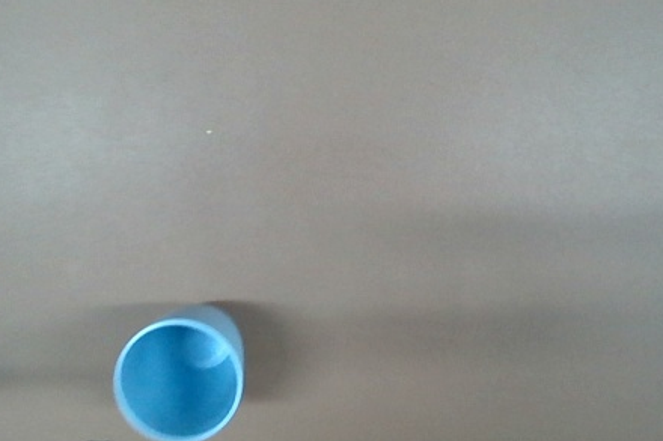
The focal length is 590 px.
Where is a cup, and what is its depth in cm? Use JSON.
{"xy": [177, 381], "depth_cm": 43.9}
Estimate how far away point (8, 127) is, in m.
0.431
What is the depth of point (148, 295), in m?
0.456
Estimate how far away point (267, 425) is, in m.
0.477
